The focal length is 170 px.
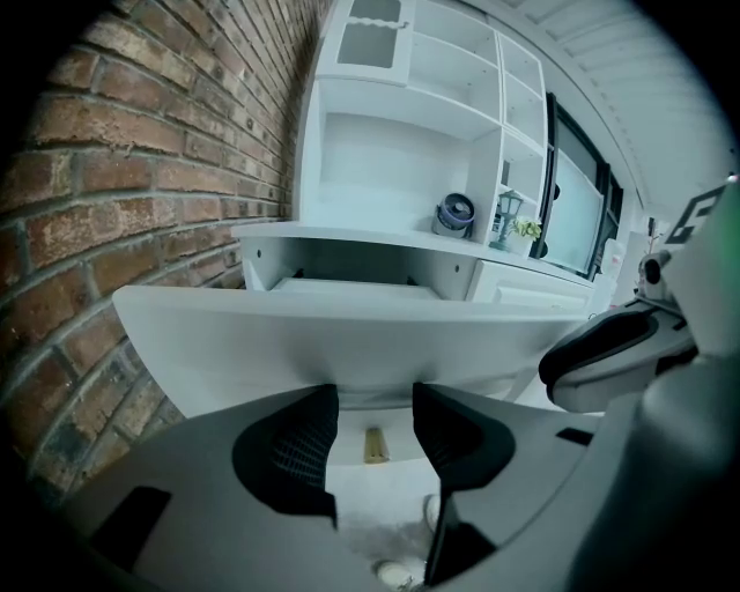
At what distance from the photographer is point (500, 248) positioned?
445 millimetres

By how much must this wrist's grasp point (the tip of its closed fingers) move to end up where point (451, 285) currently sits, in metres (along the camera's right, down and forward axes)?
(0.158, -0.081, 0.237)

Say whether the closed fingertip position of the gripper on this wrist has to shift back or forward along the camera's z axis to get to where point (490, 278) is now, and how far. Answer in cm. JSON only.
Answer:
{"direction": "forward", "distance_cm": 16.7}

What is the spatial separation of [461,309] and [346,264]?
79.3cm

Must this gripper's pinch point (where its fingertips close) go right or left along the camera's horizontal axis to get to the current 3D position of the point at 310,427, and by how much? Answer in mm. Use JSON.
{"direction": "left", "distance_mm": 35}

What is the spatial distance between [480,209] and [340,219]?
60.4 cm

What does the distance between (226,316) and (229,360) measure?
27 mm

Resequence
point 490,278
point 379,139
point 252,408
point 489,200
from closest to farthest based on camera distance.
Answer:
point 252,408 → point 490,278 → point 489,200 → point 379,139

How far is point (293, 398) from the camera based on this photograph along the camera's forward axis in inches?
2.51

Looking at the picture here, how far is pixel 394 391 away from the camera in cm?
9.0

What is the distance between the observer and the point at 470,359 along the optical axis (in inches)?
3.45

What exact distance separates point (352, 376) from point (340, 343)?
21 mm

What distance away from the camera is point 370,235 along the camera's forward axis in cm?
22.8

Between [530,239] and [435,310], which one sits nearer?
[435,310]

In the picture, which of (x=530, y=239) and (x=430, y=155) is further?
(x=430, y=155)

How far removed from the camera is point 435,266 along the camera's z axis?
418 millimetres

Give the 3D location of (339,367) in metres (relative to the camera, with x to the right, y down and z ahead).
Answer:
(-0.016, 0.033, 0.079)

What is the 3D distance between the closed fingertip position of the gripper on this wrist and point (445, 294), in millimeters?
306

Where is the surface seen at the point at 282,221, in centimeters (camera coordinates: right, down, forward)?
(-38.2, -33.0, 66.7)

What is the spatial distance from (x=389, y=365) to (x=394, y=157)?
37.45 inches

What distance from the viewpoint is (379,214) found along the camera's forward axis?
742 mm

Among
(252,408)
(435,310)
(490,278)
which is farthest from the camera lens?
(490,278)

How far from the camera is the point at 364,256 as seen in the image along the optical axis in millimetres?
832

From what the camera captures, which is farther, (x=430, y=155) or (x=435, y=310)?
(x=430, y=155)

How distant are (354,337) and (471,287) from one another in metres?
0.292

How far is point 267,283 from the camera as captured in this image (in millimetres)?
309

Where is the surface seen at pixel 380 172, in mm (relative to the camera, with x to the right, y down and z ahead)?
(42, -601, 732)
